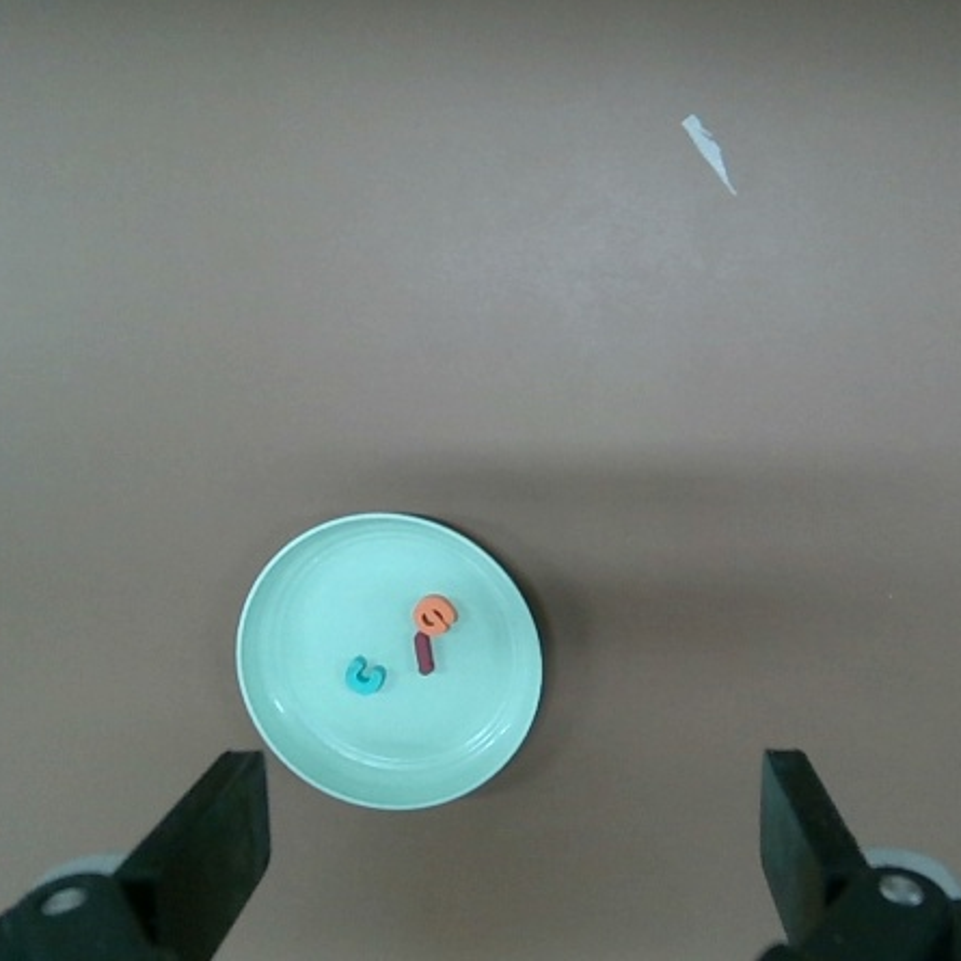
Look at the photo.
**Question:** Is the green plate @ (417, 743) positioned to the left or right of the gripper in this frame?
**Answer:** left

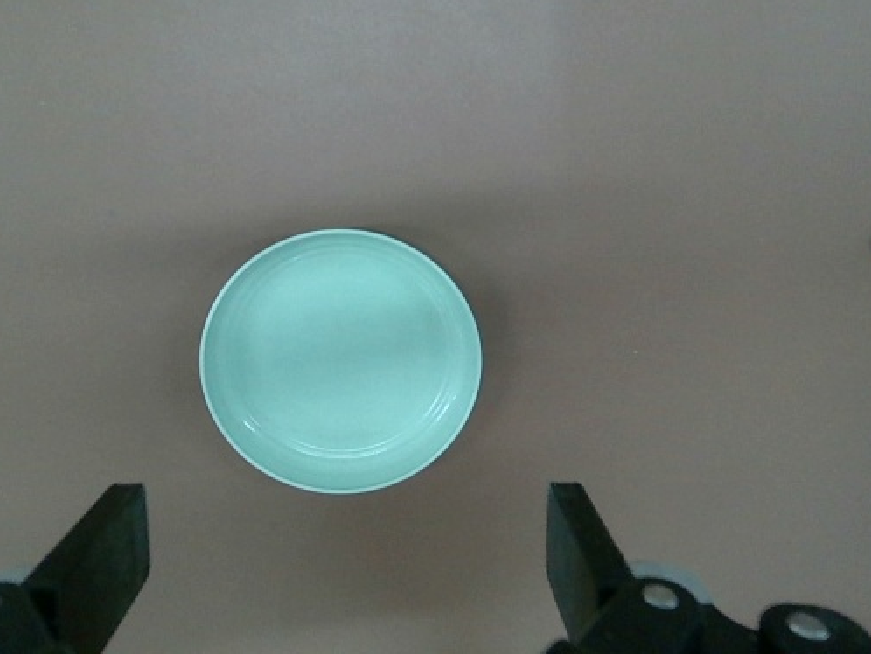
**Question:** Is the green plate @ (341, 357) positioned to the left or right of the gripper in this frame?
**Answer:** left

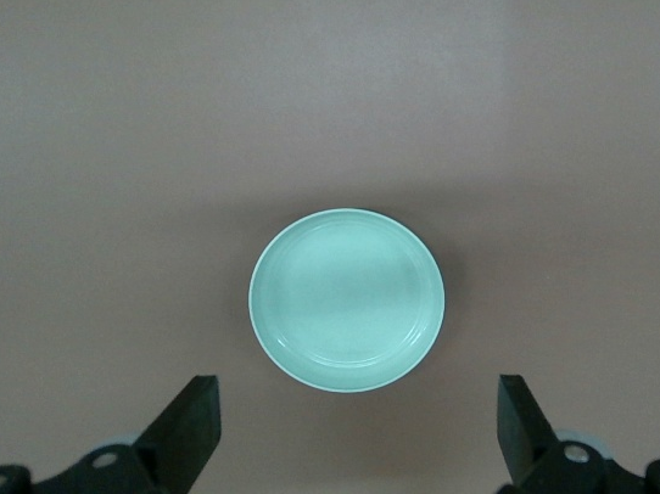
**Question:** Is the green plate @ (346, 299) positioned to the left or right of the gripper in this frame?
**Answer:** left

